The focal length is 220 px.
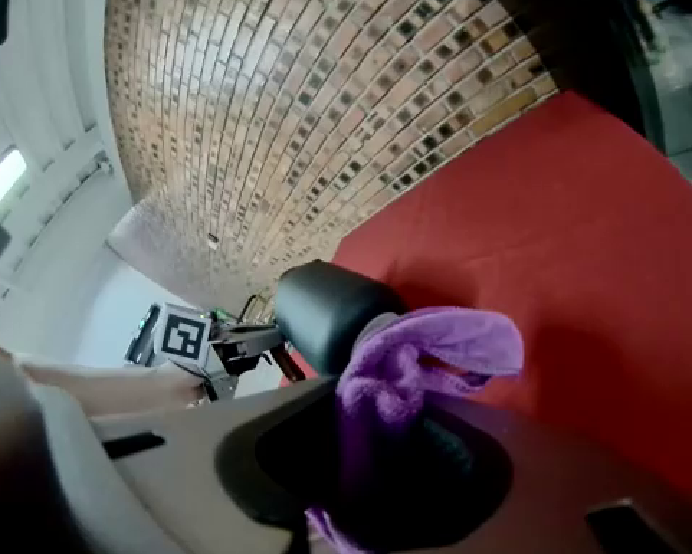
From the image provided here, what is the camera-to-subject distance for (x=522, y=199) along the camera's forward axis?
0.225 m

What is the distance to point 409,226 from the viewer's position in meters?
0.449

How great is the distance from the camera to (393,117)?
59.9 centimetres

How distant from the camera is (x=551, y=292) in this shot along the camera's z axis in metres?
0.152

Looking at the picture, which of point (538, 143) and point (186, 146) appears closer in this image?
point (538, 143)

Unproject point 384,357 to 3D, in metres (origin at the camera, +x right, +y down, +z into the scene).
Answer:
(0.018, 0.039, 0.101)

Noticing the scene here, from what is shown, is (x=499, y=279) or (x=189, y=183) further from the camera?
(x=189, y=183)

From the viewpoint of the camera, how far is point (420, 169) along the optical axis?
72.4 centimetres

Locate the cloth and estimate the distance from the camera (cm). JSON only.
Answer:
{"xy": [413, 357], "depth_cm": 9.8}

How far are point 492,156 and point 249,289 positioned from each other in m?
2.737

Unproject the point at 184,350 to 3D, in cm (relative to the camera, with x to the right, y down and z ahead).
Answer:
(-21.0, 9.6, 24.5)

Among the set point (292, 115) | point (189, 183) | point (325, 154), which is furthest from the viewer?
point (189, 183)

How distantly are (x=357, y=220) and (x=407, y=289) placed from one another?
2.586 feet

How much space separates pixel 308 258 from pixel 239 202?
1.931 ft

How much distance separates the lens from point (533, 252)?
0.186 metres

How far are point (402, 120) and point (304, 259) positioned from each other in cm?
114.7

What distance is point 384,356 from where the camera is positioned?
3.97 inches

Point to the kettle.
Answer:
[320,314]

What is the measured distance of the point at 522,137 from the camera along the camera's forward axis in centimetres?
26.9
